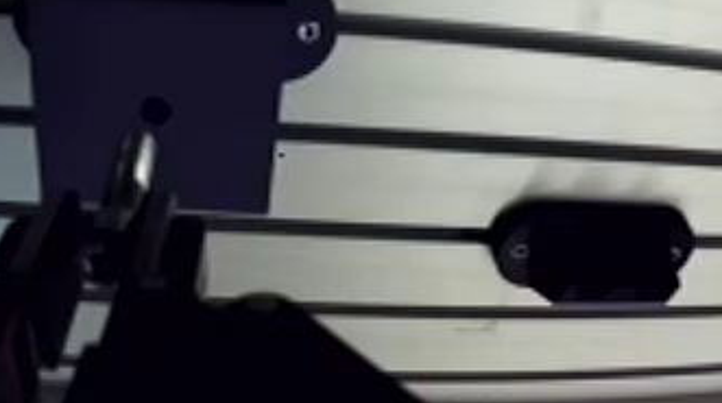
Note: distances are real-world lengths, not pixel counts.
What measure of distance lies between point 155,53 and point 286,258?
0.539ft

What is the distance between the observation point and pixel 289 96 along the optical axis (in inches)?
12.79

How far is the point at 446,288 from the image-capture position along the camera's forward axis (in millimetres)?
400

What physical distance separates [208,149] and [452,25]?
4.68 inches

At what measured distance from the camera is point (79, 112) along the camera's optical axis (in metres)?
0.238

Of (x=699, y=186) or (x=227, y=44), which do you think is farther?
(x=699, y=186)

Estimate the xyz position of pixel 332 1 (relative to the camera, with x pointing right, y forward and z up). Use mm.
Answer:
(-10, 292, 71)

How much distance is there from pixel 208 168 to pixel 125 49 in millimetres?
48

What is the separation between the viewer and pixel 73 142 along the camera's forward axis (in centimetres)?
24.5

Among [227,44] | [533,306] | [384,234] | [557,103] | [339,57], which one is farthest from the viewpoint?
[533,306]

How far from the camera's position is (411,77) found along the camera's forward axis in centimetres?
32.5

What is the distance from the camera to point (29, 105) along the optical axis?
314 mm

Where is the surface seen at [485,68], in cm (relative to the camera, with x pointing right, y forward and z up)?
(4.9, 32.5, 5.2)

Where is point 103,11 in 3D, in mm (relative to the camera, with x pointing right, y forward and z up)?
(-71, 219, 52)

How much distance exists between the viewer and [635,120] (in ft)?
1.146

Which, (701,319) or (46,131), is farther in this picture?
(701,319)

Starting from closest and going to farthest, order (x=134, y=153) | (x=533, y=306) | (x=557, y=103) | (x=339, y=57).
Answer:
(x=134, y=153) < (x=339, y=57) < (x=557, y=103) < (x=533, y=306)

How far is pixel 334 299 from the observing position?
0.396m

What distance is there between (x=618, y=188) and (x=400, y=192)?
10.2cm

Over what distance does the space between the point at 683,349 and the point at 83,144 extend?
14.12 inches

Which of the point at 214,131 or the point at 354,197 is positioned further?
the point at 354,197

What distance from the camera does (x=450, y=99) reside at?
33.2cm
